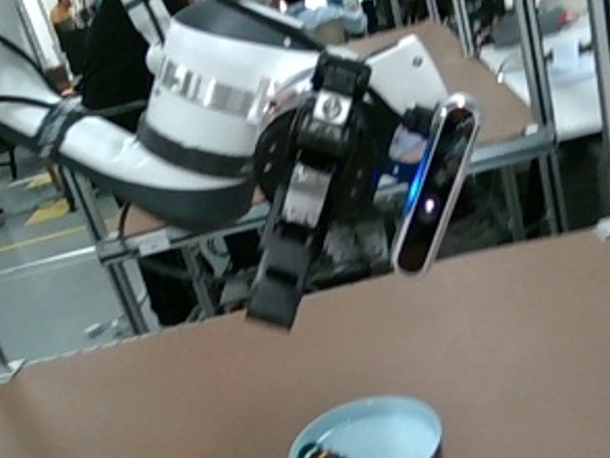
- depth to the blue plate at [374, 440]: 96.4 cm
- depth reading for the spot at pixel [469, 342]: 112.9 cm
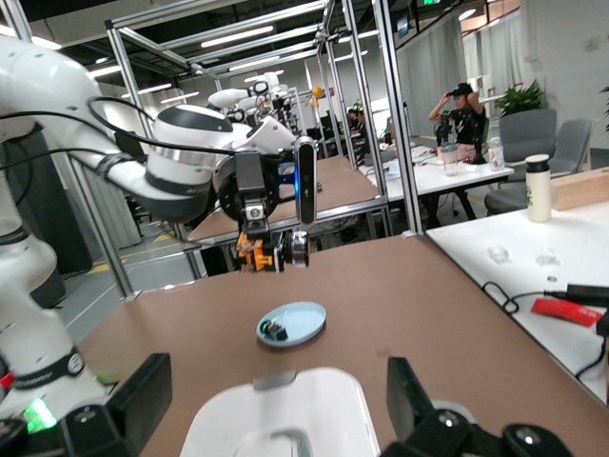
- depth to the switch at [269, 251]: 47.0 cm
- depth reading for the spot at pixel [437, 182]: 217.0 cm
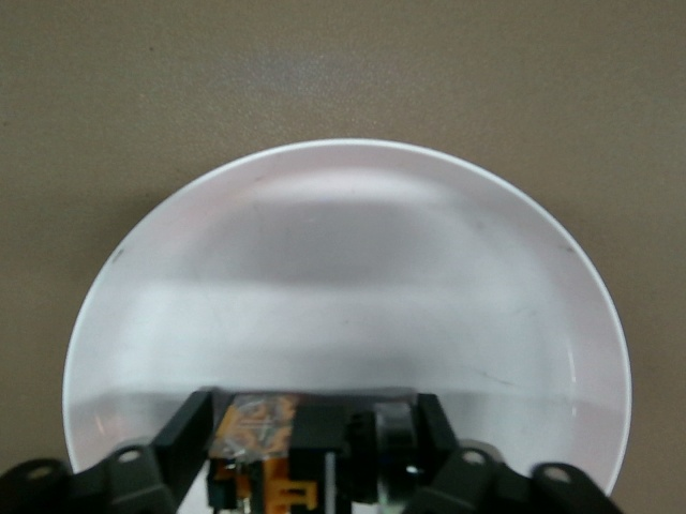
- depth to the spot at pixel [512, 268]: 14.2 cm
- depth reading for the orange switch at [267, 429]: 13.0 cm
